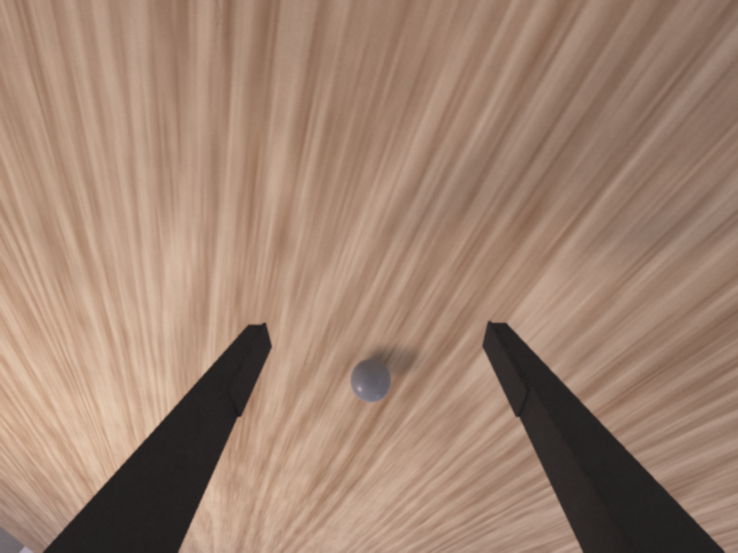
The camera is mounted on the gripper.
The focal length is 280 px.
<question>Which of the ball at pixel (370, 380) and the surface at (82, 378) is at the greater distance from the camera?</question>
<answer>surface at (82, 378)</answer>
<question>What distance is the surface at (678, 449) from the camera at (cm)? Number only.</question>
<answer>18.8</answer>
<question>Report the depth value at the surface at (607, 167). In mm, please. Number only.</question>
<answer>112</answer>
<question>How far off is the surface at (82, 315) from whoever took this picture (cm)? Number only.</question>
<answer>21.7</answer>
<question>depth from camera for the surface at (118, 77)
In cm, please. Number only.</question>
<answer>12.4</answer>
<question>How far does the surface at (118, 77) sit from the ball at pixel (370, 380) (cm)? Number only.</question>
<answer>19.2</answer>
